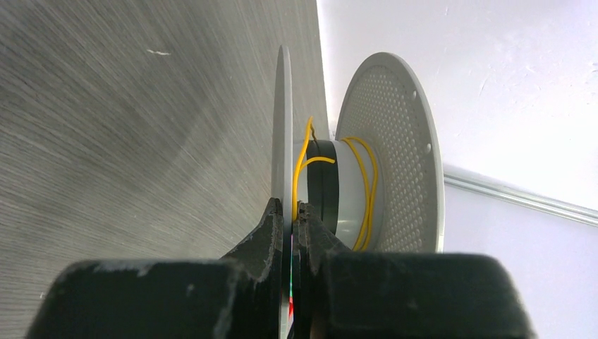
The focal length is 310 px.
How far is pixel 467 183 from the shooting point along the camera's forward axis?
880 mm

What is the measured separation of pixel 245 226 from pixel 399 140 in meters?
0.39

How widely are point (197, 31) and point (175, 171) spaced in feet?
0.46

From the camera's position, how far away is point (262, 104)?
45.3 centimetres

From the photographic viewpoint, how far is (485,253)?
31.96 inches

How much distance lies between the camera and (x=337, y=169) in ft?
0.72

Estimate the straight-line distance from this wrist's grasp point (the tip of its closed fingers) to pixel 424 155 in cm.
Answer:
7.1

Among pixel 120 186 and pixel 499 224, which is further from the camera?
pixel 499 224

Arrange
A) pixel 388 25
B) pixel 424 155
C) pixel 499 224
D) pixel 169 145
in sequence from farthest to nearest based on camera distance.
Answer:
pixel 499 224 → pixel 388 25 → pixel 169 145 → pixel 424 155

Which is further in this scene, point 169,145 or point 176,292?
point 169,145

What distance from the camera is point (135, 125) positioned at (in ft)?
0.82

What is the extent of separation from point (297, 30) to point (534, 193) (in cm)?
79.3

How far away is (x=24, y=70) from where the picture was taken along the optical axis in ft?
0.56

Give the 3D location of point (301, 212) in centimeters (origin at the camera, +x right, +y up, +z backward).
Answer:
(0.1, -1.7, -12.4)

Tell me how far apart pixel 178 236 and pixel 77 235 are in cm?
12.7

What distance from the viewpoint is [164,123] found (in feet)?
0.92

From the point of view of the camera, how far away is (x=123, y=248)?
0.28 metres

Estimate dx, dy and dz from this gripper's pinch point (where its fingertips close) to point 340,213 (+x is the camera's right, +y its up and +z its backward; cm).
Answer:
(3.2, -1.2, -6.2)

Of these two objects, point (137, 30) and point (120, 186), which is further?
point (120, 186)

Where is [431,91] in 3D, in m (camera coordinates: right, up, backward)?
(0.286, 0.170, -0.656)

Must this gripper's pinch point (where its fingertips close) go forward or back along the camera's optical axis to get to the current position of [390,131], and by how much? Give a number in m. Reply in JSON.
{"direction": "forward", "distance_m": 0.040}

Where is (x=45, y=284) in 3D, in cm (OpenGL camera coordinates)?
(-18.3, -8.2, -21.7)

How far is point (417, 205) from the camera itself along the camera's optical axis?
0.16m

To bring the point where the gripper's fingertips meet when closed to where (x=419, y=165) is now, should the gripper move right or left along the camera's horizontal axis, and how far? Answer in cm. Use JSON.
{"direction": "right", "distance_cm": 6.6}

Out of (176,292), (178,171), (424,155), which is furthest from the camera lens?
(178,171)

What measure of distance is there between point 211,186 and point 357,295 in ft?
1.23

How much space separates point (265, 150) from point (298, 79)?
0.492 ft
